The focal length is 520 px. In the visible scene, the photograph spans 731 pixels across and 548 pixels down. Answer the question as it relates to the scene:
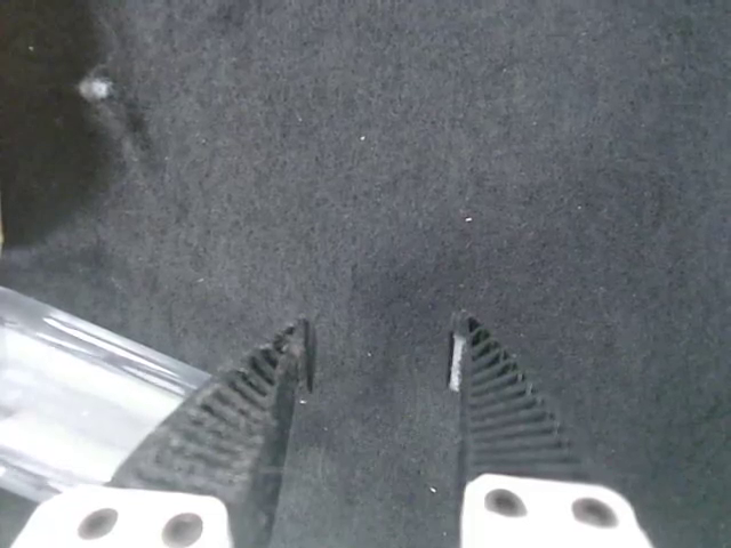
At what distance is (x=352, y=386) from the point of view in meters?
0.16

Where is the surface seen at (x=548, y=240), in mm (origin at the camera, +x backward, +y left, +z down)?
(-152, -56, -8)

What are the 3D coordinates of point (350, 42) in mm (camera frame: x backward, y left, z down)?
(-145, 2, -63)

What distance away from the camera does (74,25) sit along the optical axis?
0.467ft

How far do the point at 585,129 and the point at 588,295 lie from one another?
0.05 meters

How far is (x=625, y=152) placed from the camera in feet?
0.49

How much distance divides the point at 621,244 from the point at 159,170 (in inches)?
5.32

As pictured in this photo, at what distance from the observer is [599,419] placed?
0.520ft

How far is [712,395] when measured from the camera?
0.518 feet

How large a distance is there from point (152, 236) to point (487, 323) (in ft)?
0.33

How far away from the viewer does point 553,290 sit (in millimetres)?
154

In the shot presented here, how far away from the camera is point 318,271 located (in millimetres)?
152

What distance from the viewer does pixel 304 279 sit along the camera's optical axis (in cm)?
15.3

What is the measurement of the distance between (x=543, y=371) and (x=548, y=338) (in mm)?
10

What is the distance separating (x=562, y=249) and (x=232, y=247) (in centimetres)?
9.7

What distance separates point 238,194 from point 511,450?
3.92 inches

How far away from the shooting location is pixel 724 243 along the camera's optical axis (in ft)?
0.50

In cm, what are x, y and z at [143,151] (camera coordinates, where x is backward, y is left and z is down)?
(-14.6, 6.0, -3.2)
